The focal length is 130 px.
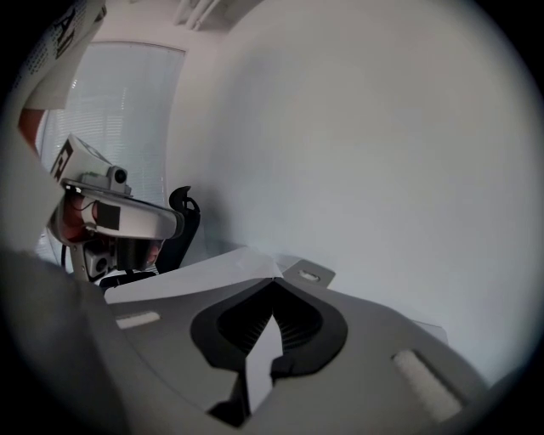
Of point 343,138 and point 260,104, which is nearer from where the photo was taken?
point 343,138

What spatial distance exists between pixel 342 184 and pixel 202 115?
1184 millimetres

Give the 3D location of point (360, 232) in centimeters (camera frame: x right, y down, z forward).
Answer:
(21.3, 4.2, 27.4)

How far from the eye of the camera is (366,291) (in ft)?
0.890

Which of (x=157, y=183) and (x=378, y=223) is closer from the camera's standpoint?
(x=378, y=223)

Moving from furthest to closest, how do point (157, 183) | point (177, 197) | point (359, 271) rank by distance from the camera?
point (157, 183) > point (177, 197) > point (359, 271)

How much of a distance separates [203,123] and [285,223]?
1030 millimetres

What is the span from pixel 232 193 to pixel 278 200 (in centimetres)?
31.4

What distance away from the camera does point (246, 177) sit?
54.5cm

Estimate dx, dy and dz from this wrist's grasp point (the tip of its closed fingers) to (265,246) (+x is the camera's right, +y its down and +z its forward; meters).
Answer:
(-0.023, 0.079, 0.420)

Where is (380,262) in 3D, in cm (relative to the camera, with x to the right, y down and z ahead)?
(25.9, 11.3, 24.6)

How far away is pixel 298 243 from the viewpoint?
1.346 ft

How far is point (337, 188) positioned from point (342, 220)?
83mm

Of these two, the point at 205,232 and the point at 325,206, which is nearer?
the point at 325,206

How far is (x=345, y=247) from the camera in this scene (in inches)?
12.04

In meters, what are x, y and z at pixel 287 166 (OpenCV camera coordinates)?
(0.047, -0.152, 0.388)

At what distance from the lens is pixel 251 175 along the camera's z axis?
520 mm

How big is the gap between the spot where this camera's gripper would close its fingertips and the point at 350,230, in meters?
0.274

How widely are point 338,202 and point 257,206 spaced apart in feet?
1.035

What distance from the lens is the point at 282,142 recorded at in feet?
1.255

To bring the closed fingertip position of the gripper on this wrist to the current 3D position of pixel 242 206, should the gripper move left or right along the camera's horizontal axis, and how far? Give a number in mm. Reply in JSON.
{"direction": "left", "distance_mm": 136}

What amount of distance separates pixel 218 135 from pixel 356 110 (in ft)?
2.372

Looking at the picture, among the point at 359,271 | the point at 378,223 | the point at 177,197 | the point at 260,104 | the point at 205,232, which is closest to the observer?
the point at 378,223

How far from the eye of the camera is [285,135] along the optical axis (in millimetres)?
371

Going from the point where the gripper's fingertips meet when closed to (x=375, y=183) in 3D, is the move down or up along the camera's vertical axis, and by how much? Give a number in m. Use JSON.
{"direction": "up", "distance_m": 0.124}

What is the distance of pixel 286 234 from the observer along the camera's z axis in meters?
0.441

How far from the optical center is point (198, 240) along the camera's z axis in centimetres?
106.1
